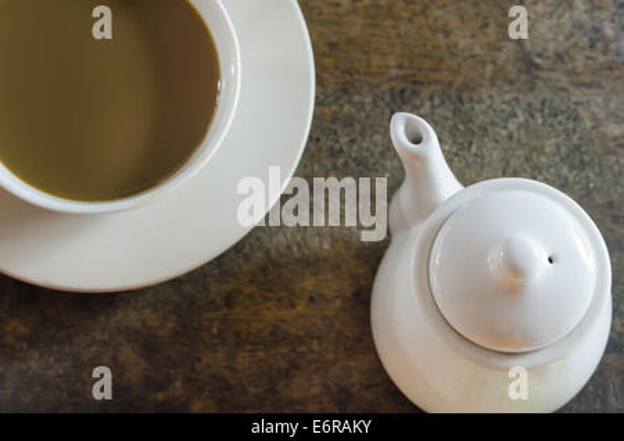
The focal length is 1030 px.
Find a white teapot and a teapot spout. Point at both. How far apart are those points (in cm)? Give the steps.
White teapot: pixel (486, 289), depth ~ 44.6 cm
Teapot spout: pixel (419, 172), depth ~ 50.2 cm
Offset across the image ~ 5.8 cm
Depth offset = 50.2 - 44.6 = 5.6 cm
Total distance = sqrt(offset across the image**2 + depth offset**2) = sqrt(5.8**2 + 5.6**2) = 8.1 cm
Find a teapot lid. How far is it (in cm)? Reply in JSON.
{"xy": [513, 269], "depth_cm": 42.7}
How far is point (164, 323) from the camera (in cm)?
56.7
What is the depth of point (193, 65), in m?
0.48
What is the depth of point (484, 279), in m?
0.45
